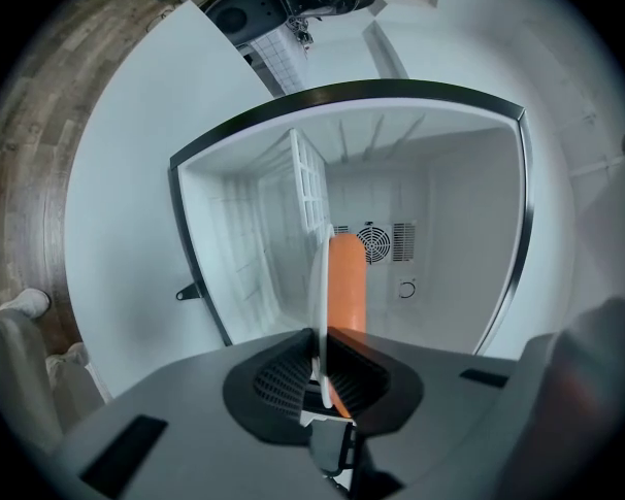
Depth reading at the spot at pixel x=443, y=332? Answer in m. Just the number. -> 0.220
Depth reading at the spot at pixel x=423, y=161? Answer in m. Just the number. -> 0.247
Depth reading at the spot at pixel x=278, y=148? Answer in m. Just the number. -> 0.177
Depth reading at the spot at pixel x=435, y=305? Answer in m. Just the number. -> 0.264
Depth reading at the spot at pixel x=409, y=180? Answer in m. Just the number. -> 0.281
